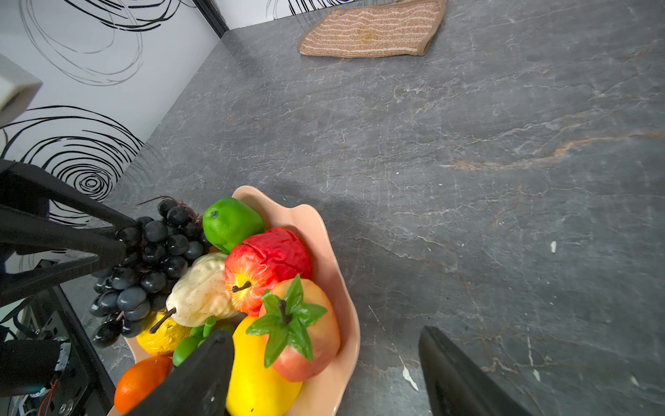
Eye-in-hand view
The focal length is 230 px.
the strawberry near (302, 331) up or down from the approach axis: Down
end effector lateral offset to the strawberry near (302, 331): Left: 12 millimetres
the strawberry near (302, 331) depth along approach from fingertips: 31 millimetres
